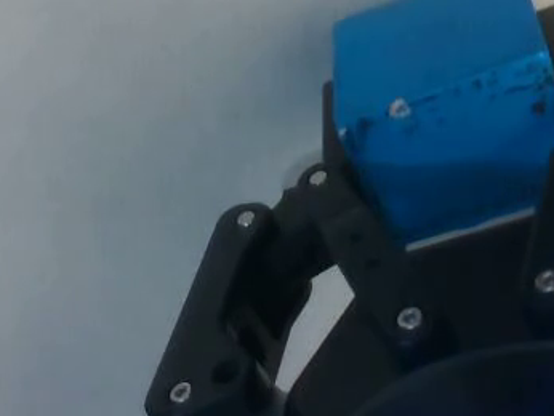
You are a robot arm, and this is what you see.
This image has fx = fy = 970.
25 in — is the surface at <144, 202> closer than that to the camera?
Yes
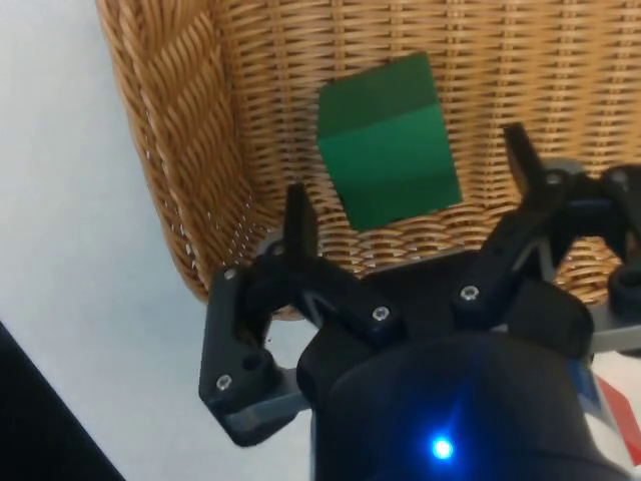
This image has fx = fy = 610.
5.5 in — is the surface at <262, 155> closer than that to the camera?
No
